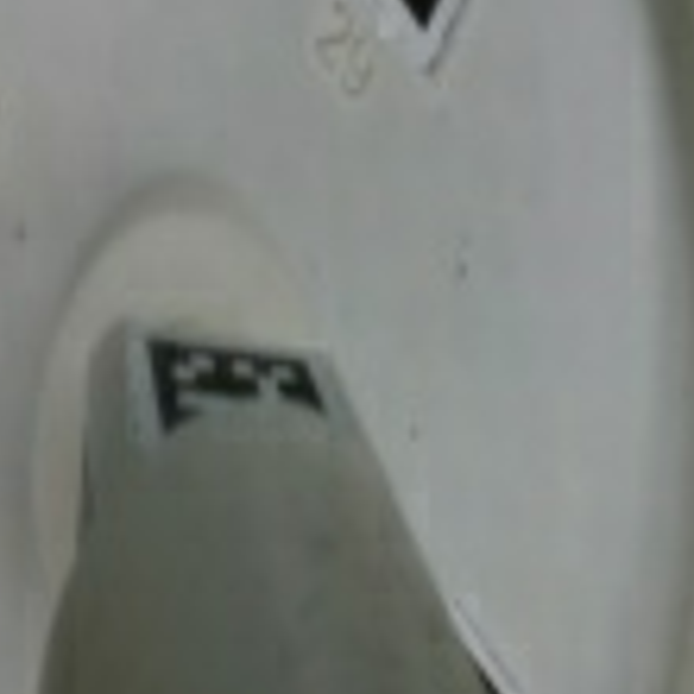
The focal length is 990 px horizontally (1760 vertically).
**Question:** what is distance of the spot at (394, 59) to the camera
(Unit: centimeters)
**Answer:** 16.3 cm from the camera.

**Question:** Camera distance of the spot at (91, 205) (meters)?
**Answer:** It's roughly 0.158 m from the lens.

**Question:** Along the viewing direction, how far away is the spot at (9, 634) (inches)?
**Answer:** About 6.4 in.

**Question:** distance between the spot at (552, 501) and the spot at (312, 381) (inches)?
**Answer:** Around 2.9 in, point to point.

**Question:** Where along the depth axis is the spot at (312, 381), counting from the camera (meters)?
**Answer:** 0.116 m from the camera.

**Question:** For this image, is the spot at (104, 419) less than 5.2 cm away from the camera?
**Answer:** nope

